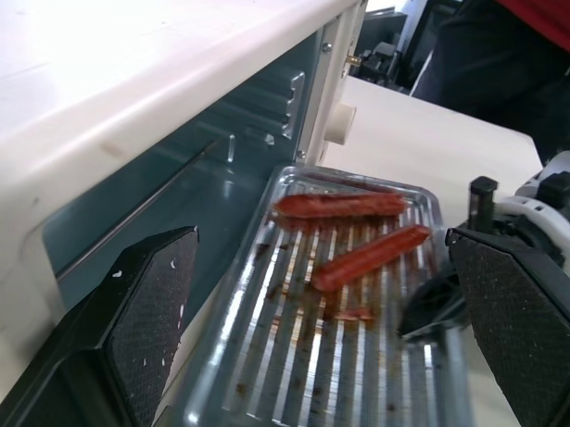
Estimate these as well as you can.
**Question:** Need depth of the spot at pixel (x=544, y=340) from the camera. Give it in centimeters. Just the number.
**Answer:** 6.3

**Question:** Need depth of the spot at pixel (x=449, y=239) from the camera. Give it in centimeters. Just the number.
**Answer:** 10.3

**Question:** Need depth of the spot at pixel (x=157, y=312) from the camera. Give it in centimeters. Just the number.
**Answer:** 7.5

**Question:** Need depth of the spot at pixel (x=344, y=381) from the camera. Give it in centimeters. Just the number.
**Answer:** 19.7

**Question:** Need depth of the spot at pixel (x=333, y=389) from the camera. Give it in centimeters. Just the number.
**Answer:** 19.3

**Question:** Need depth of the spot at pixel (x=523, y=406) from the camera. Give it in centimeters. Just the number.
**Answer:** 6.8

